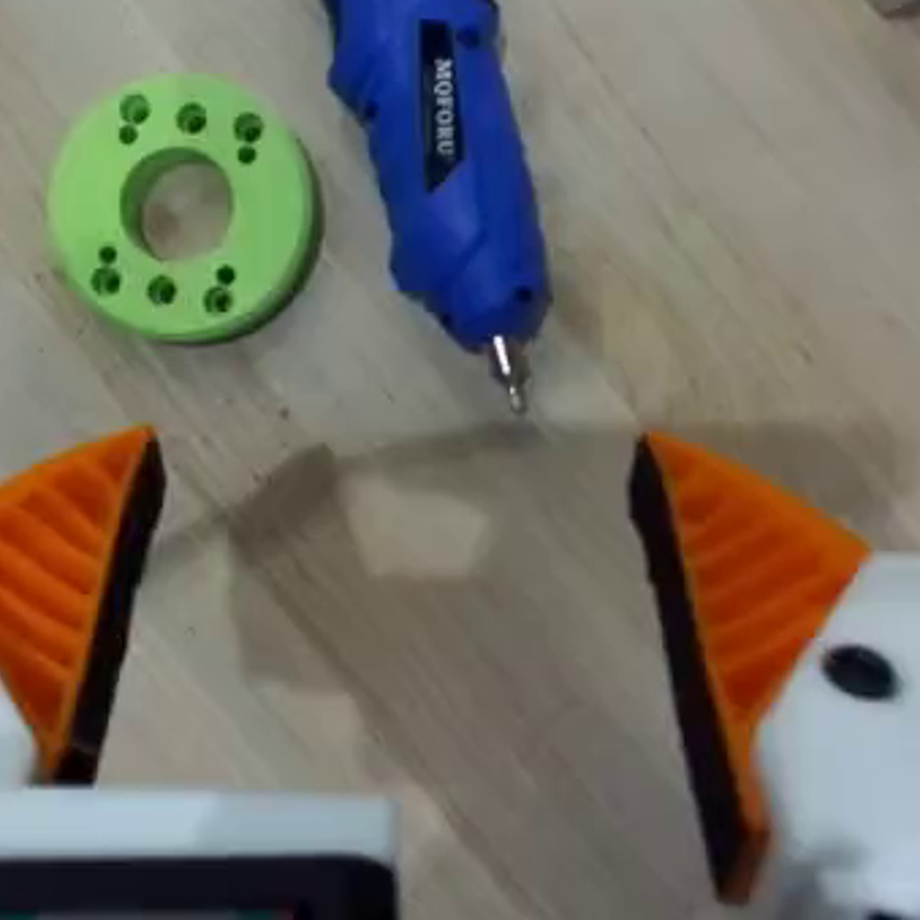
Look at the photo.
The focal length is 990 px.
### Am I right that the lime-green disc is wider than 200 millimeters?
No.

### Estimate depth: the blue screwdriver. Give it in mm. A rough figure will do.
Depth: 298 millimeters.

### camera to the lime-green disc distance pls
Give it in mm. A rough figure will do.
Estimated at 327 millimeters.

